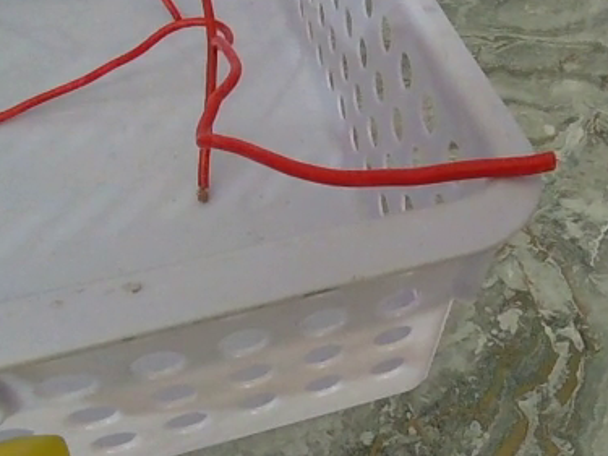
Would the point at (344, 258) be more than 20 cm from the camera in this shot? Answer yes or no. No
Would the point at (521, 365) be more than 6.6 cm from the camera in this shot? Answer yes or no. Yes
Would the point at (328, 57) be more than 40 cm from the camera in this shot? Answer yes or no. No
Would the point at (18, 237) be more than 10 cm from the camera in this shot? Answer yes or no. Yes
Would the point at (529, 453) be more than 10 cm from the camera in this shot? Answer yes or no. Yes
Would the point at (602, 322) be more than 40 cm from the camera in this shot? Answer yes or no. No
